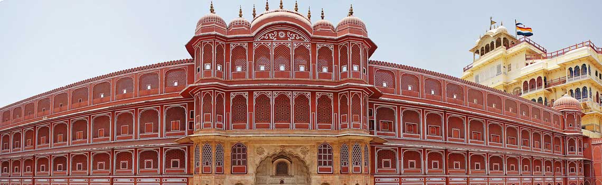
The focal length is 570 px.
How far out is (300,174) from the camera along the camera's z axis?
33719 millimetres

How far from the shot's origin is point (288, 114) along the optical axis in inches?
1296

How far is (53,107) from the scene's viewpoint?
43.0 meters

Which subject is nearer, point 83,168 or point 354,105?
point 354,105

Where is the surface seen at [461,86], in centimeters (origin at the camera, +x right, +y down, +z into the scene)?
(1182, -41, 4212)

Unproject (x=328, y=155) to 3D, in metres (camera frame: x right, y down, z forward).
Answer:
(1.58, 3.57, 32.56)

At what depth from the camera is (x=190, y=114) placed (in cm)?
3525

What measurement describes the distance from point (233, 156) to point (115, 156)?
9907 mm

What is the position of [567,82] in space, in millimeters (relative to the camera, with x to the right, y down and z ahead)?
(26624, -1027, 56969)

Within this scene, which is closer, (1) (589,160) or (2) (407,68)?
(2) (407,68)

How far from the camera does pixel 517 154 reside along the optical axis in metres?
44.8

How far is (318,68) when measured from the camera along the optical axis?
33844 mm

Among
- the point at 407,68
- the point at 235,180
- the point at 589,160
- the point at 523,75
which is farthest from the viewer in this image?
the point at 523,75

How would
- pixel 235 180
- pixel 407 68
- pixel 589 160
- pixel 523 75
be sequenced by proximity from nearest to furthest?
pixel 235 180, pixel 407 68, pixel 589 160, pixel 523 75

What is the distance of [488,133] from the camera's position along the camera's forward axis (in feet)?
142

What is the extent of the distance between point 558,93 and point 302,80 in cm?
3607

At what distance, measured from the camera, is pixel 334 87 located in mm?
33031

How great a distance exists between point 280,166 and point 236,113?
4200 mm

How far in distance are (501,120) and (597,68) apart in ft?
68.1

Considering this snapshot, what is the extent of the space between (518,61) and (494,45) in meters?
3.75

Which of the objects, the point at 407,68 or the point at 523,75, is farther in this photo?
the point at 523,75

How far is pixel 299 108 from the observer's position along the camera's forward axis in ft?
109

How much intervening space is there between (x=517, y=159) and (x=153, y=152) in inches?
1116
